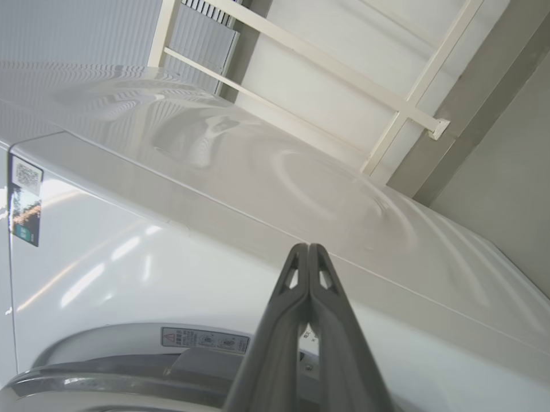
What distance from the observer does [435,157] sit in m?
0.94

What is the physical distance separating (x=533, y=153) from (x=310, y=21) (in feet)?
2.35

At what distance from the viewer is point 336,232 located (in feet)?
0.91

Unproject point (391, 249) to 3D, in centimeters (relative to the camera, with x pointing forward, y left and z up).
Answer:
(29.8, -12.4, -4.7)

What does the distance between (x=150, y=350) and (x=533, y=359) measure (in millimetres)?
331

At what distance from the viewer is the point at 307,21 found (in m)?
0.86

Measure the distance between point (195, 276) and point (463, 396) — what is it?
227 millimetres

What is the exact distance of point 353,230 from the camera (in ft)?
0.98

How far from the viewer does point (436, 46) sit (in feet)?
2.70

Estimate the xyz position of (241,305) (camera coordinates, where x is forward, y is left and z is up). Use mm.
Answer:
(198, 23, -68)

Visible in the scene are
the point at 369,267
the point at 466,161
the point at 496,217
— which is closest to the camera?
the point at 369,267

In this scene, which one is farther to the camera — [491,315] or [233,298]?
[491,315]

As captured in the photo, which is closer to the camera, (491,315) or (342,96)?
(491,315)

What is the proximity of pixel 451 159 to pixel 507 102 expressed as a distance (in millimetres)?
219

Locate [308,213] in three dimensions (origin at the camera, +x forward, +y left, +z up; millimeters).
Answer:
(284, -33, -8)

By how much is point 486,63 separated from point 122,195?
1.17m

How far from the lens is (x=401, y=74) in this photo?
2.883 feet

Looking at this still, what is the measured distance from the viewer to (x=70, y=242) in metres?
0.20

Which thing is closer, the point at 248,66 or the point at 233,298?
the point at 233,298

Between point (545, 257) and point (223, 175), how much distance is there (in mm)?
634

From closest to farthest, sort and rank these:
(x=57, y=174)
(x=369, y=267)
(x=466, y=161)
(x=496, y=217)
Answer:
(x=57, y=174) < (x=369, y=267) < (x=496, y=217) < (x=466, y=161)

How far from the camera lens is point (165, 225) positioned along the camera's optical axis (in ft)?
0.60

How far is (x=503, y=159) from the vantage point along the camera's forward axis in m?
0.71
